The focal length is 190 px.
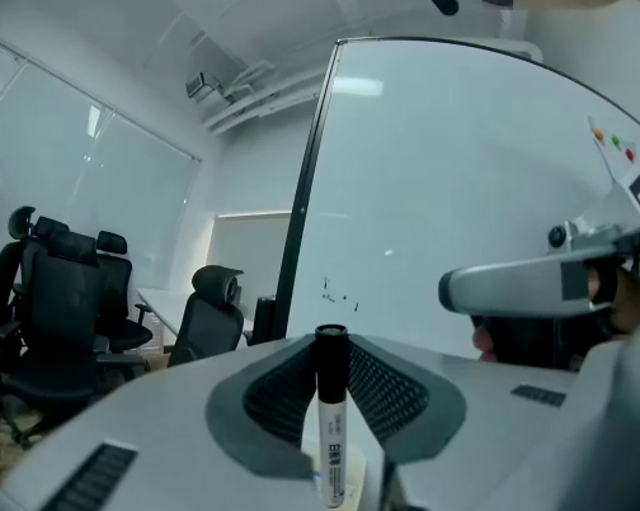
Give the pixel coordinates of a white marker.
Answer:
[330,435]

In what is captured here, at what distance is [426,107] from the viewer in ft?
0.690

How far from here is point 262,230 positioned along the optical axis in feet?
5.931

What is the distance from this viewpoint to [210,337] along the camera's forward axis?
71.5 centimetres

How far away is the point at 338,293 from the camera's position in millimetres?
209

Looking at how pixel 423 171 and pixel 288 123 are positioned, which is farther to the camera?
pixel 288 123

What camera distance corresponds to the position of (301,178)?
0.241 m

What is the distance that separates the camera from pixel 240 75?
1.532 meters

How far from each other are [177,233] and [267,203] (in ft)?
3.745

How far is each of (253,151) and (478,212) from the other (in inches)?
92.40

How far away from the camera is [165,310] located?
120.3 cm

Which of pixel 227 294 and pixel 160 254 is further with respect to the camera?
pixel 160 254

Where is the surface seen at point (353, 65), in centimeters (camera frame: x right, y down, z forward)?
(6.1, -36.1, 26.1)

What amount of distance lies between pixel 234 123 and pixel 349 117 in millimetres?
2321

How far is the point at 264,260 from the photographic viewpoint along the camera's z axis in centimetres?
175.5

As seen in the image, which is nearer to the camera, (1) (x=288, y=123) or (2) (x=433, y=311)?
(2) (x=433, y=311)

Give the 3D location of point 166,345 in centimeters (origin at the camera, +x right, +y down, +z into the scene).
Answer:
(-177.2, 107.4, 181.1)

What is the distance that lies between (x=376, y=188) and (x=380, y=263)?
0.296 ft
